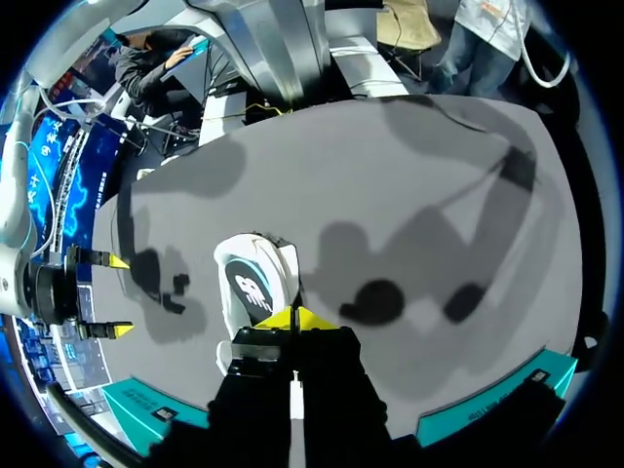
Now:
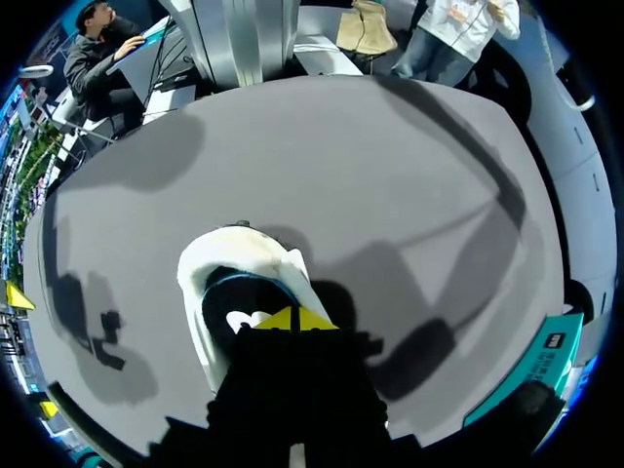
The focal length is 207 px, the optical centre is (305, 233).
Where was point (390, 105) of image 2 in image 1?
[390, 128]
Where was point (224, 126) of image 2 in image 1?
[258, 154]
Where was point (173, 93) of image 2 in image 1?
[226, 99]
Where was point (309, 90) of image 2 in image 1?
[322, 120]
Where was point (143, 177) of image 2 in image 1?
[204, 188]
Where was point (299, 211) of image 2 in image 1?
[300, 220]
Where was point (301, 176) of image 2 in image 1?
[305, 196]
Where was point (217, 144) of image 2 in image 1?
[253, 169]
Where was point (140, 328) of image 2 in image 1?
[195, 284]
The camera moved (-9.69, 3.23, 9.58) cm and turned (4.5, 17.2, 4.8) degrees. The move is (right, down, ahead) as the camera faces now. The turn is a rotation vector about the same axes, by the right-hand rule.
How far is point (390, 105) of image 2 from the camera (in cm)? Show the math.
Match in image 1: (390, 128)
Lens distortion: too large to triangulate
Depth ≈ 25.8 cm
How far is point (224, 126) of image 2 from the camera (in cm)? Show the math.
Match in image 1: (258, 154)
Lens distortion: too large to triangulate
Depth ≈ 23.0 cm
